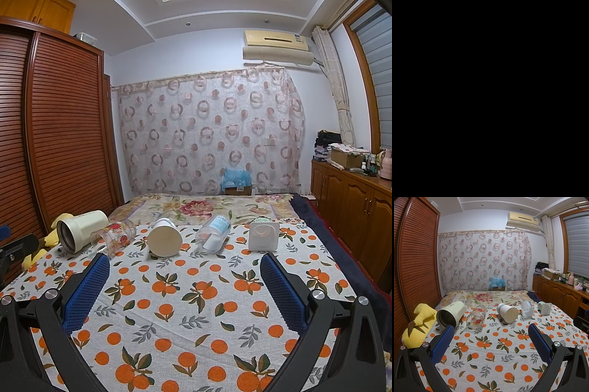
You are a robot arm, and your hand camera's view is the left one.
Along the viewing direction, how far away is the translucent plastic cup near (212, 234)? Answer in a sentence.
The camera sees the translucent plastic cup near (212, 234) at a depth of 0.36 meters.
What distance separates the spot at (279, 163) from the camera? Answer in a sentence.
The estimated depth of the spot at (279, 163) from the camera is 2.03 meters.
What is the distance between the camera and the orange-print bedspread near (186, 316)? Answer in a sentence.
In camera coordinates, the orange-print bedspread near (186, 316) has a depth of 0.22 meters.
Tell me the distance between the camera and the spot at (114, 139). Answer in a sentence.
Relative to the camera, the spot at (114, 139) sits at a depth of 2.17 meters.
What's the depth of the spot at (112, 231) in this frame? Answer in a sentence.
The spot at (112, 231) has a depth from the camera of 0.37 meters.
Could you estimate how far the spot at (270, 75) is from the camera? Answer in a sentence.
The distance from the camera to the spot at (270, 75) is 1.75 meters.
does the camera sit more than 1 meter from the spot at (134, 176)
Yes
